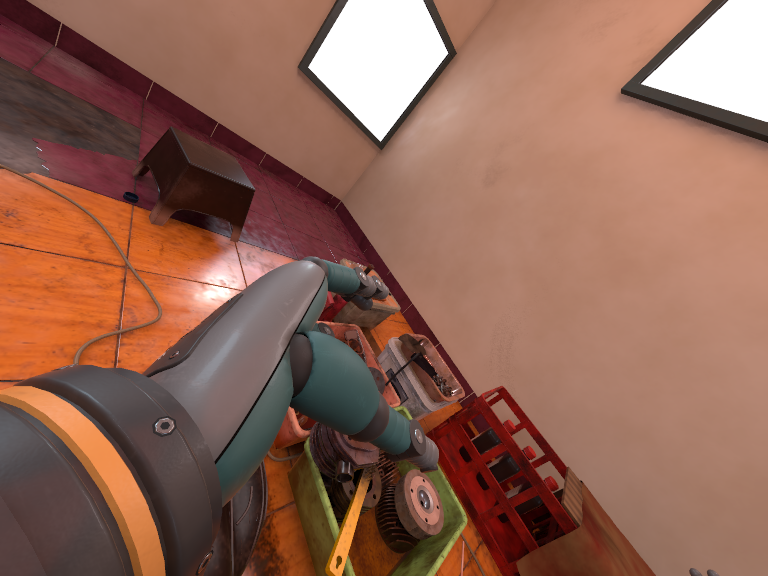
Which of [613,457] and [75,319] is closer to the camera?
[75,319]

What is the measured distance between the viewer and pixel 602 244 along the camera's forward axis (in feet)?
3.819

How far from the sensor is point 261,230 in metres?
1.241

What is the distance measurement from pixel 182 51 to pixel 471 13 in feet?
5.723

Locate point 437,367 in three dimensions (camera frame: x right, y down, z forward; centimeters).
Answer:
(19.4, 28.8, 98.0)

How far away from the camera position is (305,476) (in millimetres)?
532

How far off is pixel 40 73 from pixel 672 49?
8.017ft

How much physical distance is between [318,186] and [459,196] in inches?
44.39

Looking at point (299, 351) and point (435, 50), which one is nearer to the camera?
point (299, 351)

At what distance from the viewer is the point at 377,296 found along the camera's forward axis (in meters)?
0.212

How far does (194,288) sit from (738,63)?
6.800 feet

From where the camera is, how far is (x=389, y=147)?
2.113 meters

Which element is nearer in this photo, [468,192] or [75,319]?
[75,319]

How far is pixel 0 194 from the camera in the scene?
583 mm

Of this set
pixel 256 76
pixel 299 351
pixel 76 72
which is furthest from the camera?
pixel 256 76

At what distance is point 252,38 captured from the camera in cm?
139.7

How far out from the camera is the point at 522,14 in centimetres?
164.5

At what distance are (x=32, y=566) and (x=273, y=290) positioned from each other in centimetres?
7.8

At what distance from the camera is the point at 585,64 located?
136.3 cm

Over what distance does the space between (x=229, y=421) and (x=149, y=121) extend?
1.760 metres

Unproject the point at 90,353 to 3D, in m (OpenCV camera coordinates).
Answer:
(-0.538, 0.120, 0.496)

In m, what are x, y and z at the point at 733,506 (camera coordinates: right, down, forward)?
(1.069, 0.668, 0.828)

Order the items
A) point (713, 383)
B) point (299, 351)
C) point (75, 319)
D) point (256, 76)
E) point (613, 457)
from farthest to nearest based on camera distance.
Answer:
point (256, 76)
point (613, 457)
point (713, 383)
point (75, 319)
point (299, 351)
